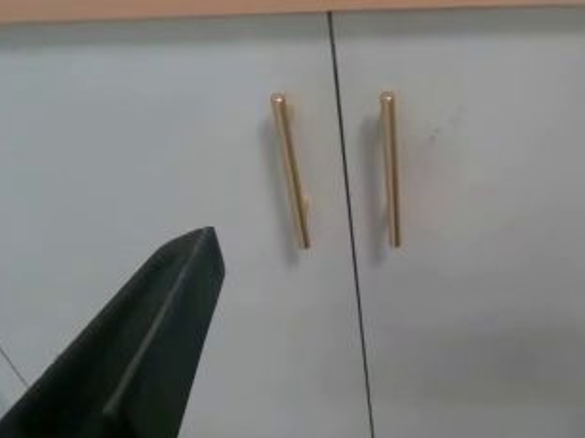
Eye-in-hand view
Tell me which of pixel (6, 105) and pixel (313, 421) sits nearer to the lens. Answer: pixel (6, 105)
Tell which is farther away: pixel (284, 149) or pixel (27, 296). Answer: pixel (27, 296)
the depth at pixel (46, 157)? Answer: 56.3 centimeters
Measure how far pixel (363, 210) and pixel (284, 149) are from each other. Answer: 11.1 centimeters
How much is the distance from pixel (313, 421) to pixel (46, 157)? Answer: 44.8 centimeters
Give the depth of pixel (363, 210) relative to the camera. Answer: 56.7 centimeters
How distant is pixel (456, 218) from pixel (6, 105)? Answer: 37.8 centimeters
